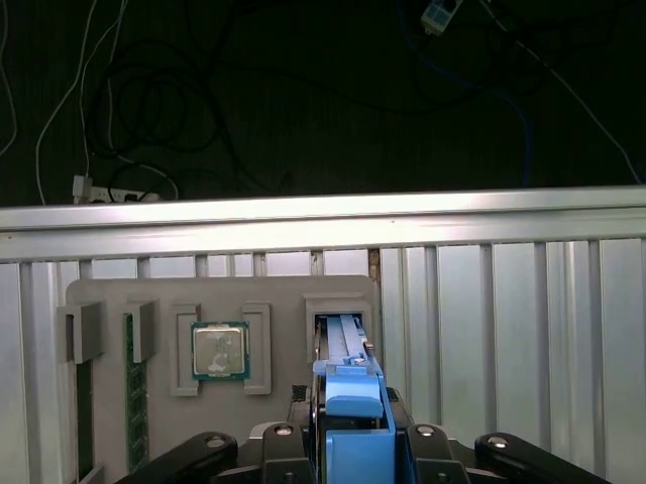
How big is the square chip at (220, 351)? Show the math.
Actual size ≈ 3.6 cm
Edge pixels: (220, 323), (220, 378)
Size in pixels = 378 − 323 = 55 px
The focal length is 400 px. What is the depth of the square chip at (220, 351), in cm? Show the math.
Depth = focal length × actual size / size in pixels = 400 × 3.6 / 55 = 26.2 cm
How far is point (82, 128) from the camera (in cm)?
110.7
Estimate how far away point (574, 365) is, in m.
0.288
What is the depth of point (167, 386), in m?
0.269
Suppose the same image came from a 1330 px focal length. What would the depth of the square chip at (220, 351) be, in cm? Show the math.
Depth = focal length × actual size / size in pixels = 1330 × 3.6 / 55 = 87.1 cm
